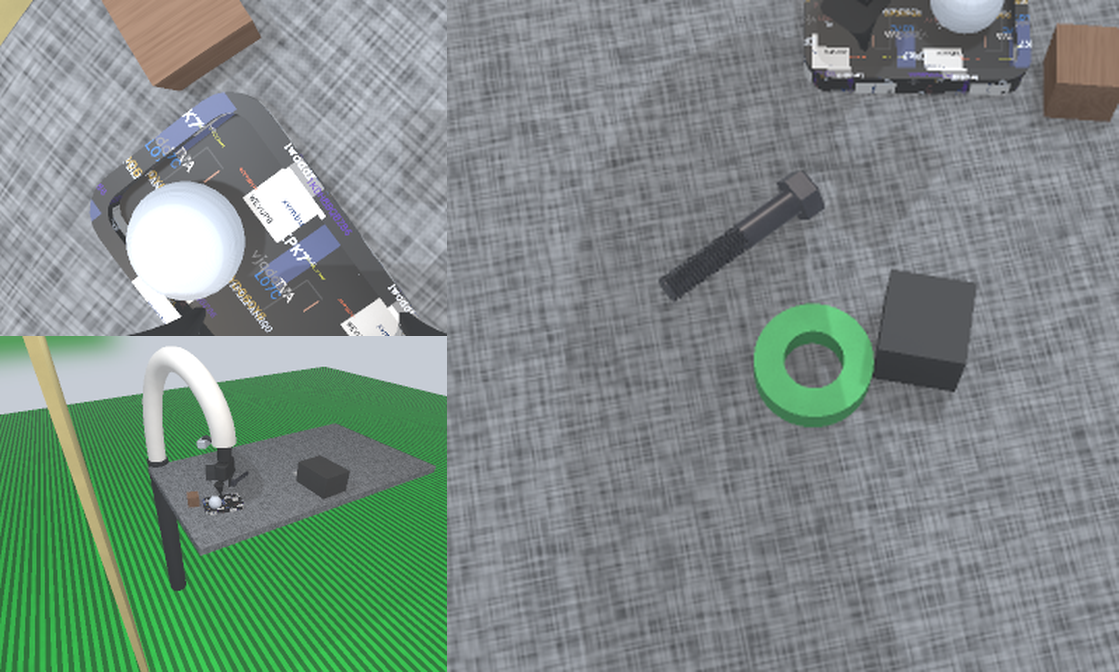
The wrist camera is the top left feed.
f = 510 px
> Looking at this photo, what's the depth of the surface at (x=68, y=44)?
Somewhere near 20.7 cm.
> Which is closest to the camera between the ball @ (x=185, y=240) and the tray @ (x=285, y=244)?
Pretty sure it's the ball.
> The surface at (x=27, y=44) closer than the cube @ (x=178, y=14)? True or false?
false
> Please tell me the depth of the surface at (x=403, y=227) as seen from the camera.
Roughly 19.4 cm.
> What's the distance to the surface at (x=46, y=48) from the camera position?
I'd estimate 20.9 cm.
